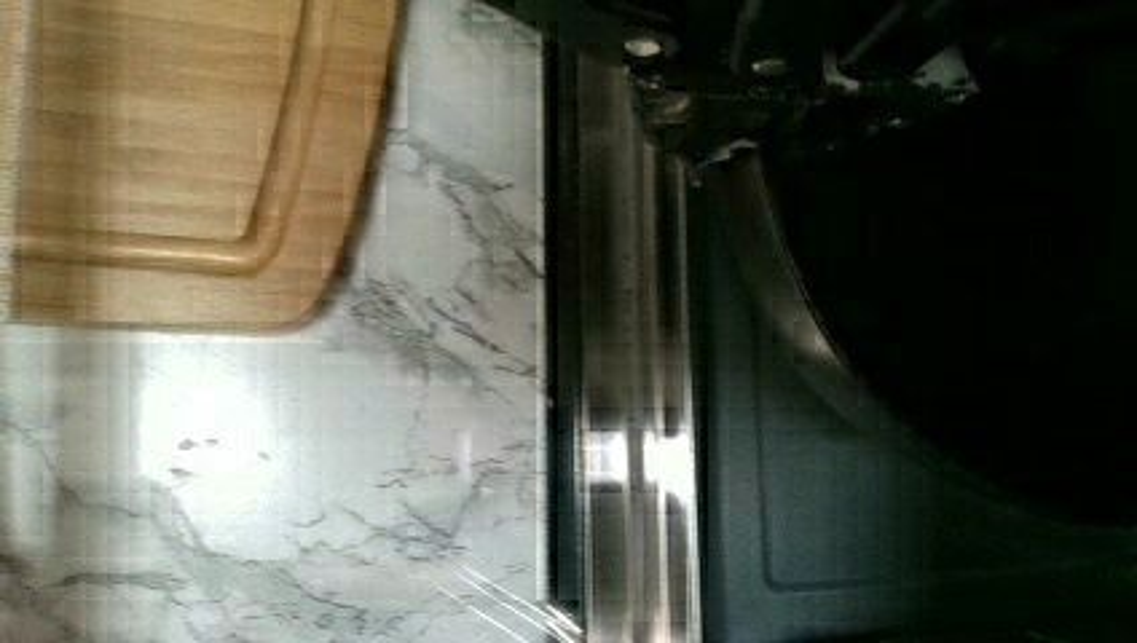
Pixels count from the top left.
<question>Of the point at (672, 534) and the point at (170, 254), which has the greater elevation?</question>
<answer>Of the point at (672, 534) and the point at (170, 254), the point at (672, 534) is higher.</answer>
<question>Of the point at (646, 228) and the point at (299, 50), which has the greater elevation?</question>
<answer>The one that's higher is the point at (646, 228).</answer>
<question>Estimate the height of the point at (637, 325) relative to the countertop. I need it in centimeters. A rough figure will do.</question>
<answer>Relative to the countertop, the height of the point at (637, 325) is 4 cm.</answer>
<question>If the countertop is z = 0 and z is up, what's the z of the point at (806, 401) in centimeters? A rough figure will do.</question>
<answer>The point at (806, 401) is 4 cm above the countertop.</answer>
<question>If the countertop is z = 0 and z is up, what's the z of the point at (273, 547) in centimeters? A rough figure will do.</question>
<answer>The point at (273, 547) is 0 cm above the countertop.</answer>
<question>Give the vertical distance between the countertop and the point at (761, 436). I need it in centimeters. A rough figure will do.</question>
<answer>The point at (761, 436) is 4 cm above the countertop.</answer>
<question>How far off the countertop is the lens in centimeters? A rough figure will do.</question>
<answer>The lens's height over the countertop is 25 cm.</answer>
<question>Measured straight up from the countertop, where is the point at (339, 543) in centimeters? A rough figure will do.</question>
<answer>Relative to the countertop, the height of the point at (339, 543) is 0 cm.</answer>
